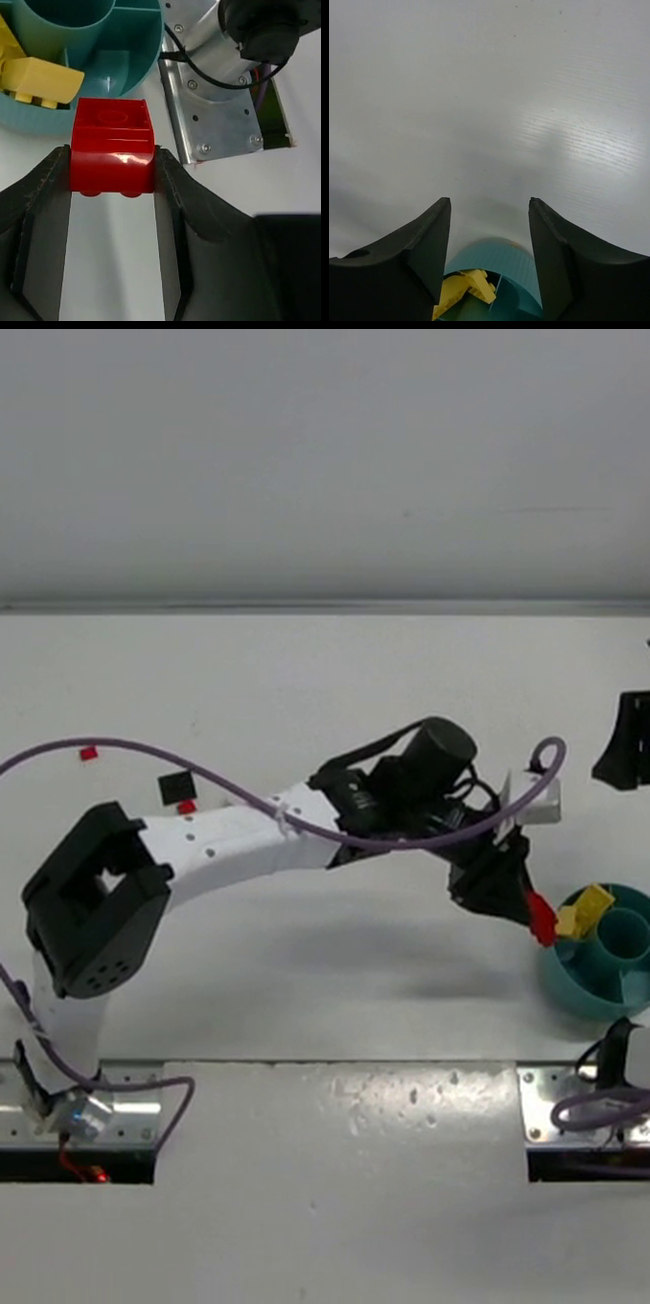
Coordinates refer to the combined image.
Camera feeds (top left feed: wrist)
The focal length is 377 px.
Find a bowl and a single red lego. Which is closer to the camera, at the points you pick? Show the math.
Bowl: pixel (2, 110), depth ≈ 23.5 cm
Single red lego: pixel (112, 143), depth ≈ 14.5 cm
Compare the depths: 14.5 < 23.5
Closer to the camera: single red lego
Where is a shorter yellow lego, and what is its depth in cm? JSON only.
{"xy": [42, 82], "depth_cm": 20.5}
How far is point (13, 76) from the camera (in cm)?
21.6
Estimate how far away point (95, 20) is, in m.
0.267
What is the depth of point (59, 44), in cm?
22.9
